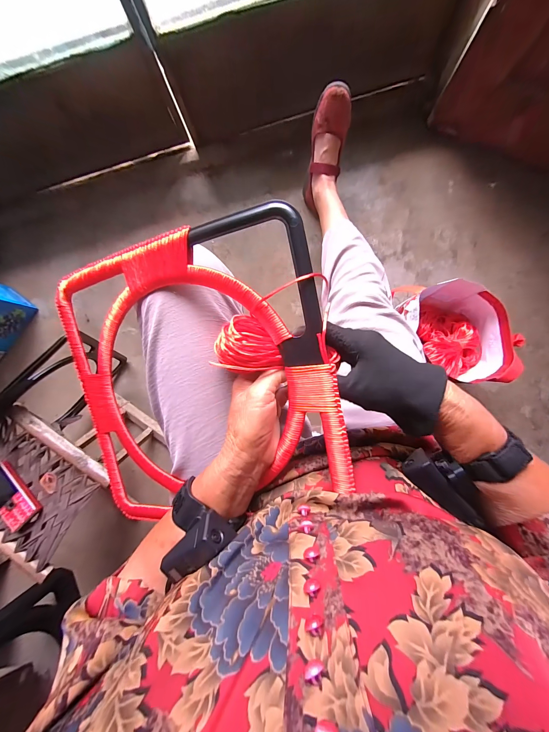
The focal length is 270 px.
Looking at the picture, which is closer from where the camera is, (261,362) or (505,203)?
(261,362)

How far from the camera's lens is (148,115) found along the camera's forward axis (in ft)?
2.363

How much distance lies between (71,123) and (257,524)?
1006 millimetres

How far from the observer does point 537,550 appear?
0.237 meters

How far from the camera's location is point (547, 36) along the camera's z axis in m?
0.534

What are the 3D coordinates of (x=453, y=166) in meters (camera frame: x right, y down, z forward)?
(0.508, -0.566, 0.769)

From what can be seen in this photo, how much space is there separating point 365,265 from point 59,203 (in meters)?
0.935

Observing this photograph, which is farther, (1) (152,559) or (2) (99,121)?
(2) (99,121)

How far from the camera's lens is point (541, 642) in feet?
0.501

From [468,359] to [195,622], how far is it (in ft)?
2.172

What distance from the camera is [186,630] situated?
0.173 m

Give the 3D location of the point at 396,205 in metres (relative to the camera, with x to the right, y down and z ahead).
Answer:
(0.355, -0.466, 0.788)

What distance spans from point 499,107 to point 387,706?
1092mm

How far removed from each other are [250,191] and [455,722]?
0.978 metres

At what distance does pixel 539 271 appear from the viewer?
2.432ft

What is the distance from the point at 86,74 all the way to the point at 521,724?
3.461 feet

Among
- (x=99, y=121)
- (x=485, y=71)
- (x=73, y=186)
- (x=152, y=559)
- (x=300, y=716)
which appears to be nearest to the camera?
(x=300, y=716)

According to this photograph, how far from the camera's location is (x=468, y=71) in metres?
0.624

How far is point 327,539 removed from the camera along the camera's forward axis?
215 millimetres

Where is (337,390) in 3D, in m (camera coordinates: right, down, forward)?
(0.060, 0.024, 0.259)

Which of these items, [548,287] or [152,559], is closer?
[152,559]

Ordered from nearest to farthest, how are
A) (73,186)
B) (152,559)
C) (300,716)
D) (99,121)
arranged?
(300,716), (152,559), (99,121), (73,186)

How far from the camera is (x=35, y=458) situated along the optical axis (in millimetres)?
525
